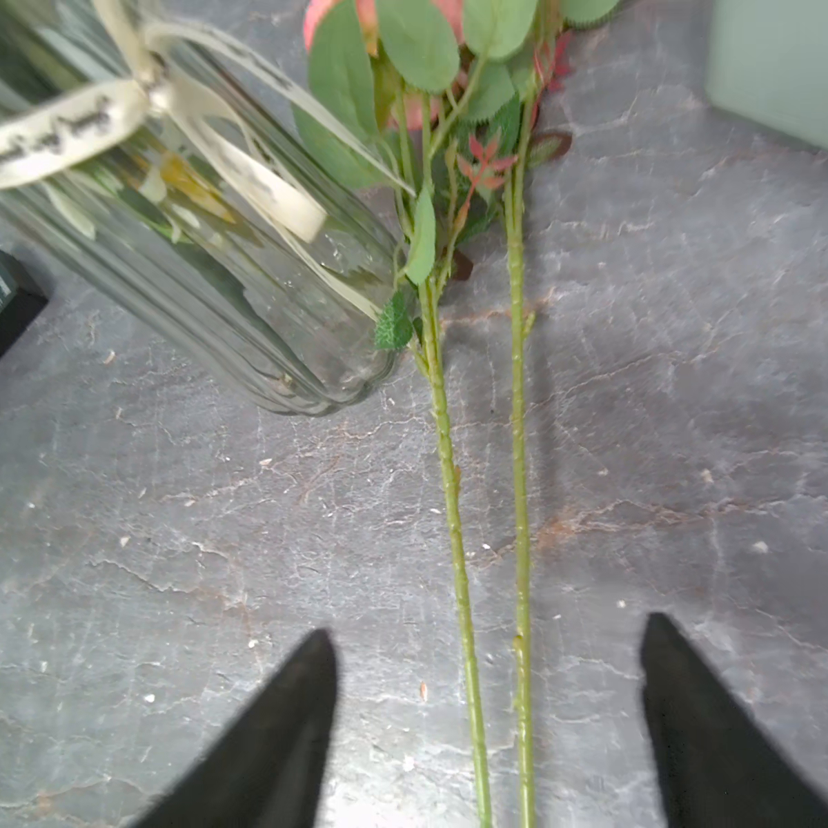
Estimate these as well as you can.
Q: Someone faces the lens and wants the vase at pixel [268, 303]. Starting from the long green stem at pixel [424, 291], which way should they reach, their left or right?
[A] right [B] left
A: A
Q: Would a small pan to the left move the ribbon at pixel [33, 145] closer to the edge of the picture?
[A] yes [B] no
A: B
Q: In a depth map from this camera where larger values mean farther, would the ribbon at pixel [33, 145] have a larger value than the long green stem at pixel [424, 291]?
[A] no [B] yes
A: A
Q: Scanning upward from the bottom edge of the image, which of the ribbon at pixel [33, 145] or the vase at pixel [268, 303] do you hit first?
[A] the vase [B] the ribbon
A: A
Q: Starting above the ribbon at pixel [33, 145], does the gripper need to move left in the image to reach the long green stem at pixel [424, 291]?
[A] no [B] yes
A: A
